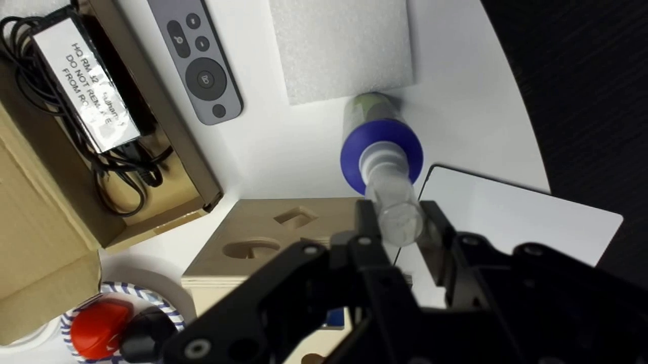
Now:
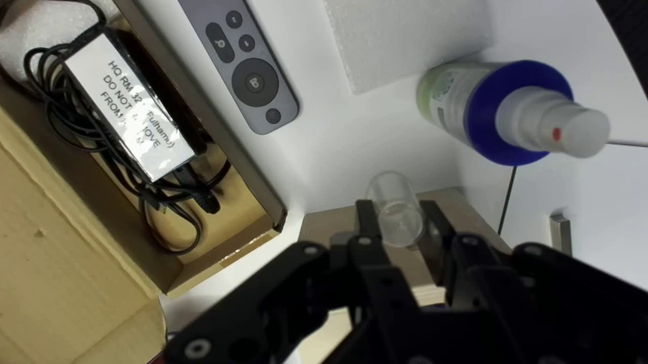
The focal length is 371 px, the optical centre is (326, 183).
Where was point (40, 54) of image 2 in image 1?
[14, 22]
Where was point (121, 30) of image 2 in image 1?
[88, 15]
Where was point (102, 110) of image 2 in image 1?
[62, 84]
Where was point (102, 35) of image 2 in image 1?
[68, 19]
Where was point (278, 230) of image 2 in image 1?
[208, 210]
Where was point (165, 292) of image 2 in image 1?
[104, 247]
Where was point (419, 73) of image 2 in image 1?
[349, 96]
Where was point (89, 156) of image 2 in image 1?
[53, 119]
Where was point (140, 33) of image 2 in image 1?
[105, 21]
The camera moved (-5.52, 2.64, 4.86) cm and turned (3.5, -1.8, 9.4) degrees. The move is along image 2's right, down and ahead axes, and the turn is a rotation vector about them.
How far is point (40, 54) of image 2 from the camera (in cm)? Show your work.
Match in image 1: (14, 22)
Lens distortion: small
With the camera's turn undone = (14, 22) rotated by (-3.5, 1.8, -9.4) degrees = (20, 101)
Shift in y = 101 − 54 = 47 px
Pixels from centre = 101 − 183 = -82 px
Depth = (focal length × move down − pixels from centre × move ahead) ÷ shift = (371 × 2.64 − (-82) × 4.86) ÷ 47 = (979.44 − (-398.52)) ÷ 47 = 1377.96 ÷ 47 = 29.3 cm
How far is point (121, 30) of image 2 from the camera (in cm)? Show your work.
Match in image 1: (88, 15)
Lens distortion: small
With the camera's turn undone = (88, 15) rotated by (-3.5, 1.8, -9.4) degrees = (88, 83)
Shift in y = 83 − 30 = 53 px
Pixels from centre = 83 − 183 = -100 px
Depth = (focal length × move down − pixels from centre × move ahead) ÷ shift = (371 × 2.64 − (-100) × 4.86) ÷ 53 = (979.44 − (-486)) ÷ 53 = 1465.44 ÷ 53 = 27.6 cm
